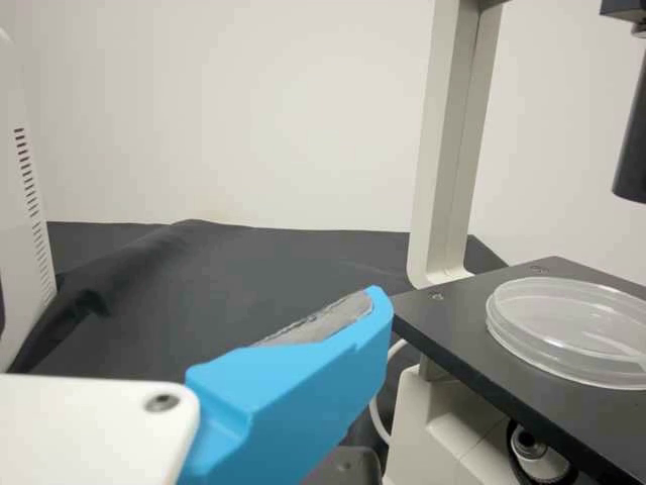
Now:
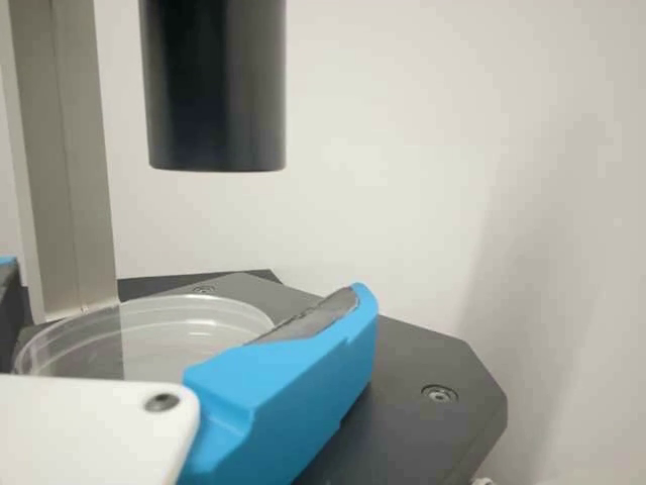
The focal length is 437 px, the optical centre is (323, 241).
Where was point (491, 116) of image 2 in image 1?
out of view
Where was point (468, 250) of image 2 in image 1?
out of view
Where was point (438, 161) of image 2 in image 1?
out of view
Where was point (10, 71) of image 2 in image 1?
[437, 144]
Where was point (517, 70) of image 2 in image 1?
out of view
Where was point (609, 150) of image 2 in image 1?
out of view
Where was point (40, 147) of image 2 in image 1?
[441, 194]
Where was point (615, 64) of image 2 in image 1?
out of view
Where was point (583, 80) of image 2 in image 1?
out of view
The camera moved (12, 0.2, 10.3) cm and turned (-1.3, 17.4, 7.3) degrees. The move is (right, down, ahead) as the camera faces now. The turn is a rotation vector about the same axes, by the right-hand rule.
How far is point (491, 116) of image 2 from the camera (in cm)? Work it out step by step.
Same point in image 1: out of view, so can't triangulate
Depth by eye: about 40.8 cm
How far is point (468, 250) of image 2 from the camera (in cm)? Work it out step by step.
Same point in image 1: out of view, so can't triangulate
Depth by eye: about 43.8 cm
